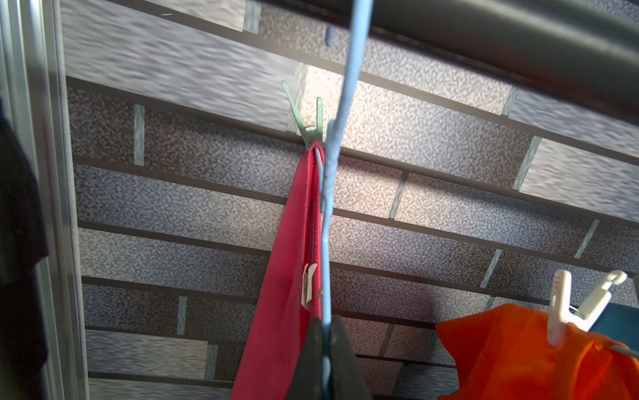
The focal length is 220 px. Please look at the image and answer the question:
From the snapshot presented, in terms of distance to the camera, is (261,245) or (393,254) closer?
(261,245)

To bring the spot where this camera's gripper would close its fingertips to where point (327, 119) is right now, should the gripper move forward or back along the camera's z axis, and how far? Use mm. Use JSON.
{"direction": "forward", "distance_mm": 197}

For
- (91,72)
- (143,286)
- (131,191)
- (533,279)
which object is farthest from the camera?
(533,279)

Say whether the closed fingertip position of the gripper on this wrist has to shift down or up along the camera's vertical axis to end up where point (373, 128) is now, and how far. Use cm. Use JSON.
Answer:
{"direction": "up", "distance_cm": 13.9}

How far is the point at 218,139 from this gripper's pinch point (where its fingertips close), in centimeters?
26.2

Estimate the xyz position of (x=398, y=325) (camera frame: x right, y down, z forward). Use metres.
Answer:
(0.136, 0.215, 0.407)

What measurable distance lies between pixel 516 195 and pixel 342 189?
28.1cm

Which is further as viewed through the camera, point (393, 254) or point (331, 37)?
point (393, 254)

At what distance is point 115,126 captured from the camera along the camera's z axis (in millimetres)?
269

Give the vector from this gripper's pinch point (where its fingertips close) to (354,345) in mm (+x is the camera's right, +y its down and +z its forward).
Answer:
(58, 201, 316)

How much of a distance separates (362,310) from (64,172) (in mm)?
451

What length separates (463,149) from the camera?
1.073 feet

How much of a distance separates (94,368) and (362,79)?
59.2 centimetres

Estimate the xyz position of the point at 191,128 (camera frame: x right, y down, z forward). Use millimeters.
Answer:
(-164, -82, 279)

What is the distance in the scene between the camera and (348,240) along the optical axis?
349 millimetres

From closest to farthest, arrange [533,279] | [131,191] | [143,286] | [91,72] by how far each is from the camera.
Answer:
[91,72] → [131,191] → [143,286] → [533,279]

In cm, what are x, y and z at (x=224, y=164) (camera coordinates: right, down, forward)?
(-13.0, -4.2, 29.6)

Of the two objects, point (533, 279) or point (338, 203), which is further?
point (533, 279)

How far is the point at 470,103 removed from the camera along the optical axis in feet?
1.019

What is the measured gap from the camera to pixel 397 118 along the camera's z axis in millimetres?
304

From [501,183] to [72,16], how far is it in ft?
1.885

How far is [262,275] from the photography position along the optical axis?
35.1 cm

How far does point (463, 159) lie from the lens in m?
0.331

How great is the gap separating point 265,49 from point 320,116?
0.312 feet

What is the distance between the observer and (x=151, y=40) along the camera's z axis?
0.249 meters

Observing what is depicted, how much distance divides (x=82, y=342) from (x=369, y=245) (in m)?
0.470

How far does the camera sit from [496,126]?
32.4 centimetres
